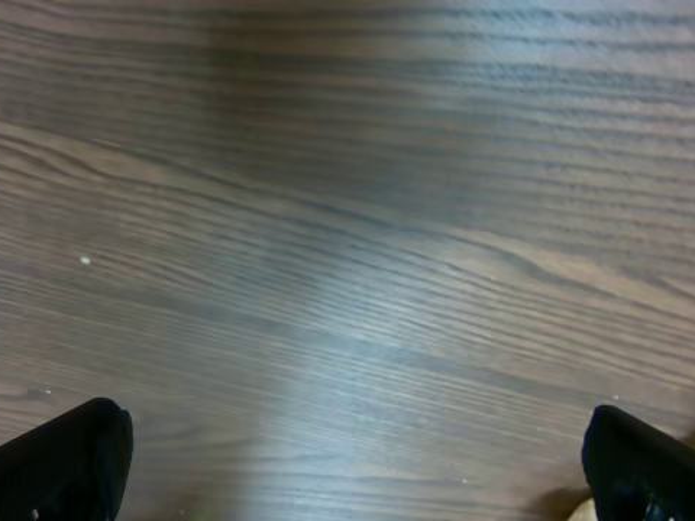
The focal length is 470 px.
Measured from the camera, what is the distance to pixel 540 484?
0.280m

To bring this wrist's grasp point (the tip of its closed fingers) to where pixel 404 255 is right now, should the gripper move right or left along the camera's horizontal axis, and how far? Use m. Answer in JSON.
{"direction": "right", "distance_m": 0.026}

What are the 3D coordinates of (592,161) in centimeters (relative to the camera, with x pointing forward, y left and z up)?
(18.3, -9.7, 3.9)

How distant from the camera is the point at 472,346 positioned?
233mm

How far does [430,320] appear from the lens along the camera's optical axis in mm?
228

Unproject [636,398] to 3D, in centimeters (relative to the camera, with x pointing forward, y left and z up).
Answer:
(24.1, -15.0, -7.2)

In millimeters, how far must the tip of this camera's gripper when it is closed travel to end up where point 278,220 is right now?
128

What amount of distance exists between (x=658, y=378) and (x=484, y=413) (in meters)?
0.088

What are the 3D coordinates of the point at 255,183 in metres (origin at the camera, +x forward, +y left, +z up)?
(0.200, 0.039, 0.033)

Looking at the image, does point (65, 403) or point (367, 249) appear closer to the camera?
point (367, 249)

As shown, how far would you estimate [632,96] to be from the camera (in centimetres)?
17.0

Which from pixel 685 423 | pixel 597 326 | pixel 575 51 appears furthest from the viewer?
pixel 685 423

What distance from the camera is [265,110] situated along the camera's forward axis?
185 millimetres

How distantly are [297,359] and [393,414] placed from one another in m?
0.063

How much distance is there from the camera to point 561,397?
9.62 inches

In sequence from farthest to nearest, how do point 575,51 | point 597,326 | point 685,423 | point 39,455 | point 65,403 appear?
point 65,403 > point 685,423 > point 597,326 > point 575,51 > point 39,455

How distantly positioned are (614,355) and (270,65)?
0.207 metres

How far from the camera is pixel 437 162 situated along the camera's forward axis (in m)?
0.189

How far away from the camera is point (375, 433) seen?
271mm

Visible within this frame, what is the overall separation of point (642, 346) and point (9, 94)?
0.992ft

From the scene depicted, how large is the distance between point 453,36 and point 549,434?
213mm

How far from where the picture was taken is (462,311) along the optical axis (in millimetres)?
224

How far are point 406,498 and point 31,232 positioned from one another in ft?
0.855

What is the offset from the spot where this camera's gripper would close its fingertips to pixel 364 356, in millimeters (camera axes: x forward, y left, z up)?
(148, -8, -16)

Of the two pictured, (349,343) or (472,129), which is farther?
(349,343)

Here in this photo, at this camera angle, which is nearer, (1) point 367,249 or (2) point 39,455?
(2) point 39,455

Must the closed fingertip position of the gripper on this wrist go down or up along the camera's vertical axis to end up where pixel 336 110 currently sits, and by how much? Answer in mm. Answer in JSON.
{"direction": "up", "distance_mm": 92}
